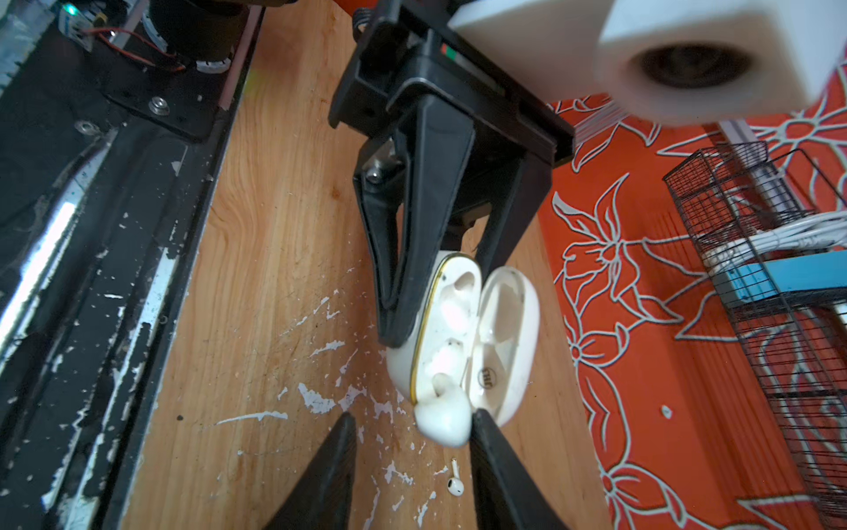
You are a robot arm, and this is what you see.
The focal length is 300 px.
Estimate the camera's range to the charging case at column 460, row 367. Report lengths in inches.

3.9 inches

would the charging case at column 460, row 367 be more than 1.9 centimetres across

yes

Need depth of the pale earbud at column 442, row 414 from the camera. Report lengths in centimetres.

8.7 centimetres

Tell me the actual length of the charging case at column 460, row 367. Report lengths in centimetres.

5.8 centimetres

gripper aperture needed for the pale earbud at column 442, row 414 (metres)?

0.014 metres

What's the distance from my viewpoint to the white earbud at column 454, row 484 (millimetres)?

334 millimetres

